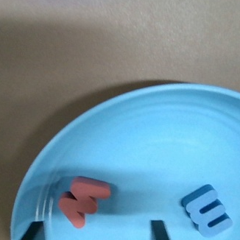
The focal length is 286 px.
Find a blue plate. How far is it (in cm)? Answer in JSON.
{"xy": [174, 142], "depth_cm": 18.1}
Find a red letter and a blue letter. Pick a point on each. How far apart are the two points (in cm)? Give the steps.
Red letter: pixel (84, 202), depth ≈ 18.0 cm
Blue letter: pixel (207, 211), depth ≈ 19.3 cm
Gap across the image ≈ 8.3 cm
Depth gap = 19.3 - 18.0 = 1.3 cm
Distance = √(gap across the image² + depth gap²) = √(8.3² + 1.3²) = 8.4 cm
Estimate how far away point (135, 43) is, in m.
0.163
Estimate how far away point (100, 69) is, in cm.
16.6
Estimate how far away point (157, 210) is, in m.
0.196
